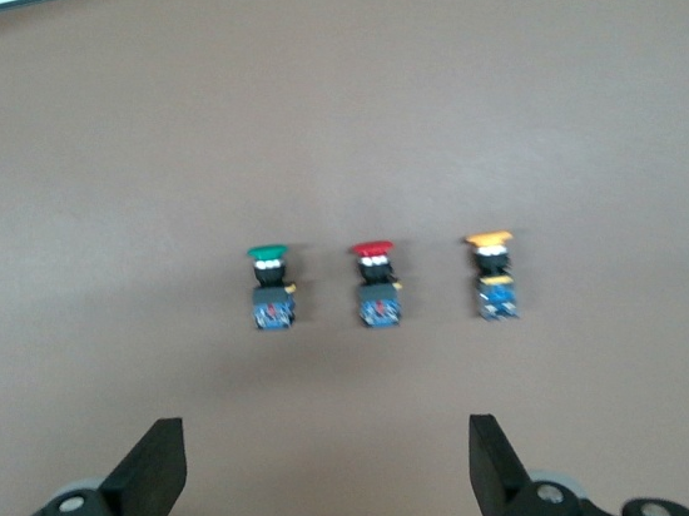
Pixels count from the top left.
### What's the depth of pixel (x=69, y=232) in this frame?
50.1 cm.

### Report the depth value at pixel (x=6, y=261).
51.2 cm.

### How much is the distance from pixel (x=385, y=497) to pixel (x=69, y=232)?
41.9 cm.

### please estimate depth for pixel (x=18, y=113)
49.5 cm.

